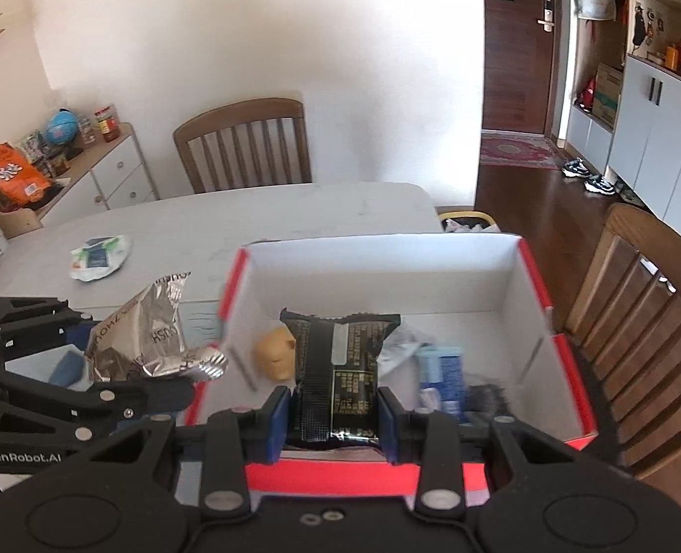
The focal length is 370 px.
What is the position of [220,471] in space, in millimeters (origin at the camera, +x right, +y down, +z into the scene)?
(-24, 38, 62)

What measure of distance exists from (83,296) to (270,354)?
0.398 m

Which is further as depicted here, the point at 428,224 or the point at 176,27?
the point at 176,27

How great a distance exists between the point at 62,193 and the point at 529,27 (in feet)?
11.572

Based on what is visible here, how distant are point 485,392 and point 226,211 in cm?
50.4

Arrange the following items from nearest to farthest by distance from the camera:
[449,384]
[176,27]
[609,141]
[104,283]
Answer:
[449,384] < [104,283] < [176,27] < [609,141]

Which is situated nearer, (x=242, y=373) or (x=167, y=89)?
(x=242, y=373)

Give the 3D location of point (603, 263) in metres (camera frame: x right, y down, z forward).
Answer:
(0.528, -0.040, 0.605)

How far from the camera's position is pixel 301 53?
1.029 m

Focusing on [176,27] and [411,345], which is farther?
[176,27]

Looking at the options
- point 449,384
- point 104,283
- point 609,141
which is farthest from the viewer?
point 609,141

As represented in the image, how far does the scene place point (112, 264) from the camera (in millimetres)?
520

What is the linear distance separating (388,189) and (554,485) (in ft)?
1.903

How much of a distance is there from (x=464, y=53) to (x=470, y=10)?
158mm

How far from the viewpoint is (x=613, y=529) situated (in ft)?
0.120

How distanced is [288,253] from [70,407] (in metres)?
0.241

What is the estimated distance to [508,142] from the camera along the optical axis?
9.178 feet

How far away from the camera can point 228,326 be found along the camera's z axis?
297 mm

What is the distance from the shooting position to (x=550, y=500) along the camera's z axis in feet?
0.157

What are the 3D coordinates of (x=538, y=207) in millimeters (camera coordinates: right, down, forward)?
(1230, -457, 2040)

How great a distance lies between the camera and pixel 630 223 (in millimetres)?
513

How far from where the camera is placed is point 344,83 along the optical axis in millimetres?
1088

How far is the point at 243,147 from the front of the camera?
1.174 metres
